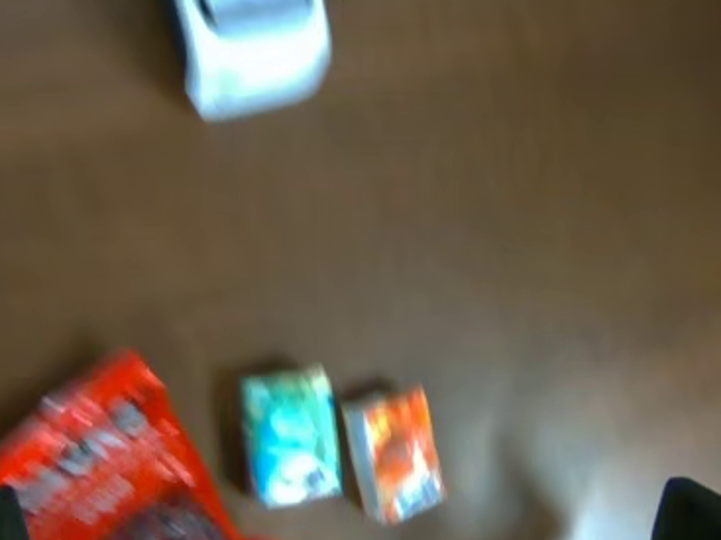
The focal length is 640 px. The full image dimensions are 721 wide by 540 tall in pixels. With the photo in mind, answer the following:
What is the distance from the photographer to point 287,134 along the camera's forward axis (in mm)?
446

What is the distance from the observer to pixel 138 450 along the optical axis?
351mm

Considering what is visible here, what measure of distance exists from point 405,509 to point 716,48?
0.539m

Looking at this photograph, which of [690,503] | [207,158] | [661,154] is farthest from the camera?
[661,154]

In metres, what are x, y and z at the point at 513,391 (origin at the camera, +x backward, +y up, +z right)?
(-0.486, -0.093, 0.116)

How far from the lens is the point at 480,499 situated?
0.461 metres

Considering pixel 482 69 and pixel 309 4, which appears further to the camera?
pixel 482 69

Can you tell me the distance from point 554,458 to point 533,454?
0.021 meters

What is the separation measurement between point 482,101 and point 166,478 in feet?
1.194

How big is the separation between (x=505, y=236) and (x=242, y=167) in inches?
8.32

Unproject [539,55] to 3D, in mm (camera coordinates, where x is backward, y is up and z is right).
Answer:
(-546, 180, 150)

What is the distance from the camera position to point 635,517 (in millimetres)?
515

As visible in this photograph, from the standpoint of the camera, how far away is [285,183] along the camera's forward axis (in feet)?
1.442

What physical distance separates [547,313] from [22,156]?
387mm

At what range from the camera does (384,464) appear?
16.21 inches

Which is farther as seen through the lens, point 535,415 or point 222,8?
point 535,415

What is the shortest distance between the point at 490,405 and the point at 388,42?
284 millimetres

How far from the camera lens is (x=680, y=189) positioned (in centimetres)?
58.9

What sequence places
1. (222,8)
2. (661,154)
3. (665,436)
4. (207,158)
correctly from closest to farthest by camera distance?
(222,8), (207,158), (665,436), (661,154)

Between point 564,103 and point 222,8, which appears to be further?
point 564,103

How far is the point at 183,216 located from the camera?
40.9cm

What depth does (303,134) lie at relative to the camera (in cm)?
45.1

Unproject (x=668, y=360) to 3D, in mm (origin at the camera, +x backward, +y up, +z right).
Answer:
(-552, -78, 266)
